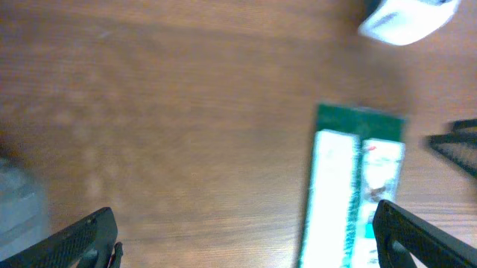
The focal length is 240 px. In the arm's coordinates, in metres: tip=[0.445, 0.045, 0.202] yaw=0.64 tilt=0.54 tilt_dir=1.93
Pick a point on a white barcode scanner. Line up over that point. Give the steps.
White barcode scanner: at (401, 21)
Where the gripper would land: (209, 171)
Offset right in the image: about 0.246 m
Offset up in the image: about 0.201 m
Image right, in the arm's axes = (cos(yaw), sin(yaw)) = (cos(0.64), sin(0.64)) = (0.802, 0.597)
Image up, in the arm's axes = (-sin(yaw), cos(yaw)) = (-0.597, 0.802)
Move = offset right * image right + offset up * image up = 0.246 * (0.802, 0.597) + 0.201 * (-0.597, 0.802) = (0.077, 0.308) m
Goal = tip + move = (0.445, 0.045) + (0.077, 0.308) = (0.522, 0.353) m
Length of the move = sqrt(0.077^2 + 0.308^2) = 0.317 m
Lined up before the move (within 0.02 m)? 0.317 >= 0.02, so no
